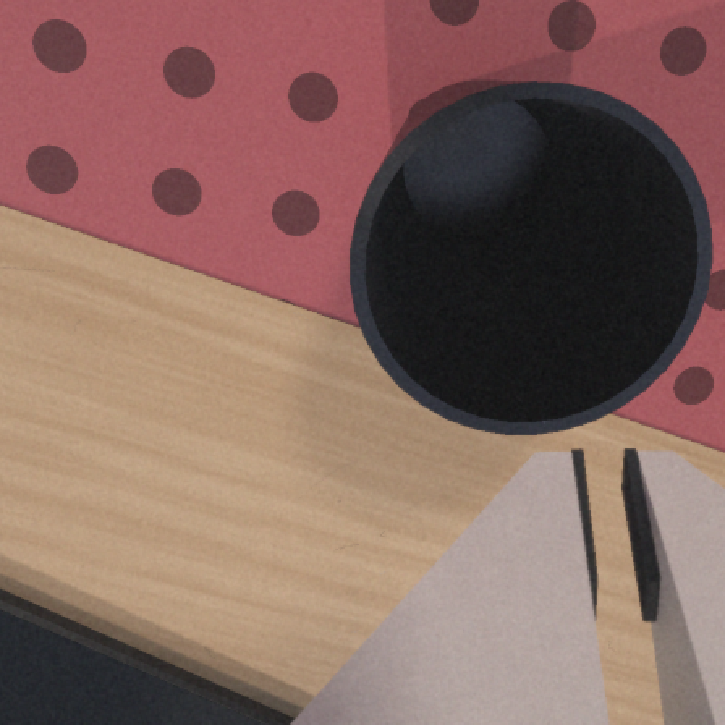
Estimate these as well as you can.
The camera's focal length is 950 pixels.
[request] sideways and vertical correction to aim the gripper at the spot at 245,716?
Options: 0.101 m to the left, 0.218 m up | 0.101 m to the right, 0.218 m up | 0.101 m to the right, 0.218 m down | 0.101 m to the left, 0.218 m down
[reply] 0.101 m to the left, 0.218 m down
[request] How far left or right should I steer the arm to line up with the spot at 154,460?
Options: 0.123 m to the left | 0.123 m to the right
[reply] 0.123 m to the left
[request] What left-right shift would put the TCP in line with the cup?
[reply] 0.004 m to the left.
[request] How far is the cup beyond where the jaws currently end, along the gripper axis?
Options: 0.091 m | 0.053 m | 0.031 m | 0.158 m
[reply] 0.158 m
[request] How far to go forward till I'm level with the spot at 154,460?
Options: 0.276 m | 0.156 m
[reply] 0.156 m
